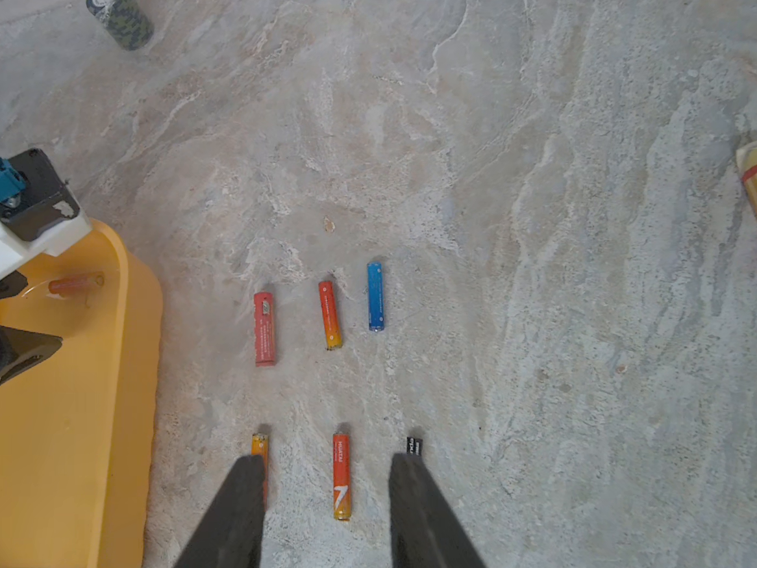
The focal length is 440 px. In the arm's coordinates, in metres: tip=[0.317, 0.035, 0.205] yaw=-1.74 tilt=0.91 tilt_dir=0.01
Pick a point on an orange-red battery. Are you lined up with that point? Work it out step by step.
Orange-red battery: at (325, 285)
Going straight down, the gripper lands at: (399, 451)
Error right in the image: about -0.044 m
Error up in the image: about 0.098 m
Image right, in the arm's axes = (cos(yaw), sin(yaw)) = (cos(-1.74), sin(-1.74)) = (-0.168, -0.986)
Image up, in the arm's axes = (-sin(yaw), cos(yaw)) = (0.986, -0.168)
Move = error right * image right + error up * image up = -0.044 * (-0.168, -0.986) + 0.098 * (0.986, -0.168) = (0.104, 0.027) m
Goal = tip + move = (0.317, 0.035) + (0.104, 0.027) = (0.421, 0.062) m
Length of the move = sqrt(0.104^2 + 0.027^2) = 0.107 m
Lined up (within 0.02 m)? 0.107 >= 0.02, so no
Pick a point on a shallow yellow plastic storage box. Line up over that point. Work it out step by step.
Shallow yellow plastic storage box: at (4, 504)
Going straight down, the gripper lands at: (399, 451)
Error right in the image: about -0.281 m
Error up in the image: about -0.035 m
Image right, in the arm's axes = (cos(yaw), sin(yaw)) = (cos(-1.74), sin(-1.74)) = (-0.168, -0.986)
Image up, in the arm's axes = (-sin(yaw), cos(yaw)) = (0.986, -0.168)
Move = error right * image right + error up * image up = -0.281 * (-0.168, -0.986) + (-0.035) * (0.986, -0.168) = (0.013, 0.283) m
Goal = tip + move = (0.317, 0.035) + (0.013, 0.283) = (0.330, 0.318) m
Length of the move = sqrt(0.013^2 + 0.283^2) = 0.283 m
Lined up already (within 0.02 m)? 0.283 >= 0.02, so no
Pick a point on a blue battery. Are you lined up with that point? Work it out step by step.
Blue battery: at (372, 269)
Going straight down, the gripper lands at: (399, 451)
Error right in the image: about -0.011 m
Error up in the image: about 0.107 m
Image right, in the arm's axes = (cos(yaw), sin(yaw)) = (cos(-1.74), sin(-1.74)) = (-0.168, -0.986)
Image up, in the arm's axes = (-sin(yaw), cos(yaw)) = (0.986, -0.168)
Move = error right * image right + error up * image up = -0.011 * (-0.168, -0.986) + 0.107 * (0.986, -0.168) = (0.107, -0.007) m
Goal = tip + move = (0.317, 0.035) + (0.107, -0.007) = (0.424, 0.028) m
Length of the move = sqrt(0.107^2 + (-0.007)^2) = 0.107 m
Lined up (within 0.02 m)? 0.107 >= 0.02, so no
